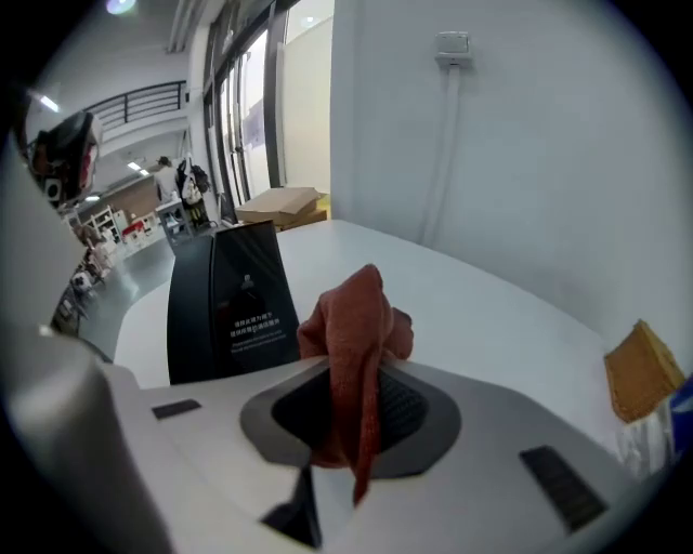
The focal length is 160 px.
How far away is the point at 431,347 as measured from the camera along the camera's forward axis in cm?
17.7

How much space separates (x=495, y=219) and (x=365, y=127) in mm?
430

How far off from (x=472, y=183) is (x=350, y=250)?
33.9cm

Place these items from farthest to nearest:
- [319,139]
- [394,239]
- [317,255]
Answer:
[319,139], [394,239], [317,255]

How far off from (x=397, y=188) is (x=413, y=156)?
0.098 metres

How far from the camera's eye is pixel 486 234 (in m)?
0.334

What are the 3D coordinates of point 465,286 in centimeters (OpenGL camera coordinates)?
(20.9, -1.8, -25.9)

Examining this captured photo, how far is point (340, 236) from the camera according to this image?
412 millimetres

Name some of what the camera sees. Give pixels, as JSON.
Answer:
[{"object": "phone", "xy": [233, 304]}, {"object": "cloth", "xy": [357, 346]}]

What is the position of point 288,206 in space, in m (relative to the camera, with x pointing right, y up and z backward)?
(-0.184, 0.215, -0.461)

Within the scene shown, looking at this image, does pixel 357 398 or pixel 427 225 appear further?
pixel 427 225

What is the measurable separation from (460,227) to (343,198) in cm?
37.8

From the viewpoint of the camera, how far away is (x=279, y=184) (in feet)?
3.942

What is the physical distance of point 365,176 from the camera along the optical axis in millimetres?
457

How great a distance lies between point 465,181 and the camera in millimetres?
313

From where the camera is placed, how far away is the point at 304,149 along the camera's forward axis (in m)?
0.949

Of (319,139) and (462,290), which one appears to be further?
(319,139)

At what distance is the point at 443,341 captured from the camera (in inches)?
7.16
